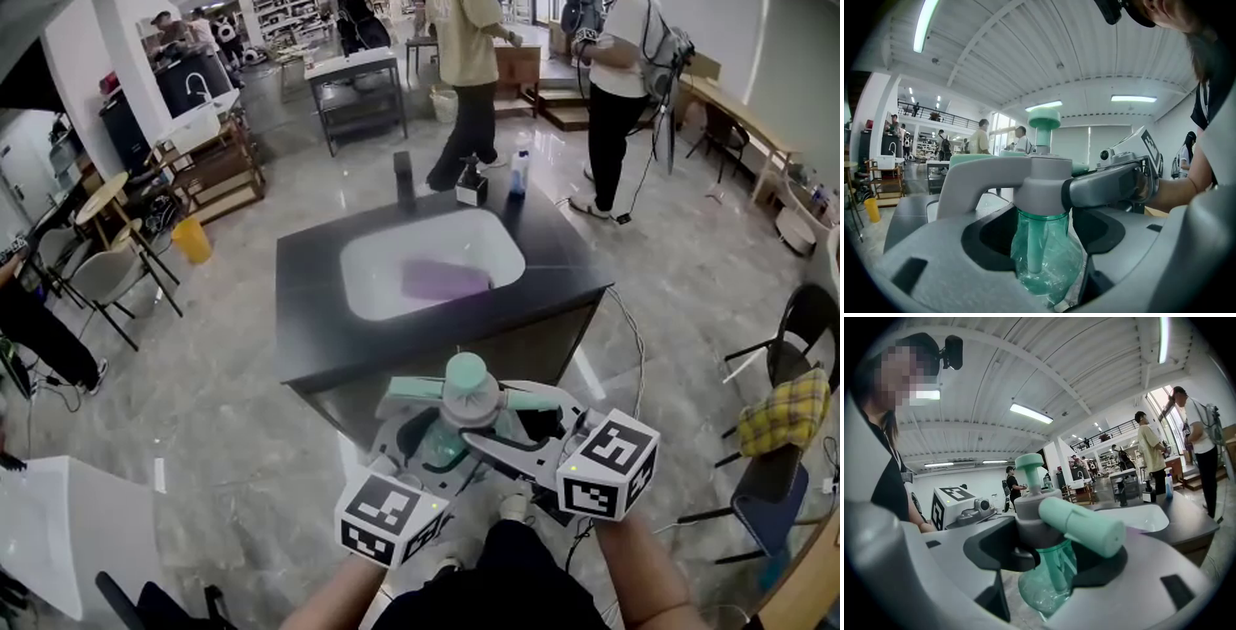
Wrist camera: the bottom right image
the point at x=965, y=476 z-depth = 13.0 feet
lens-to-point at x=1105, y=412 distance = 7.3 feet
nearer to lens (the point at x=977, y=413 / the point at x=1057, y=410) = the point at x=977, y=413
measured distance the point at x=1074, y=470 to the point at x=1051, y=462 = 4.3 feet
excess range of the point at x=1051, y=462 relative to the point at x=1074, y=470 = 3.1 feet
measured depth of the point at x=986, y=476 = 15.2 feet
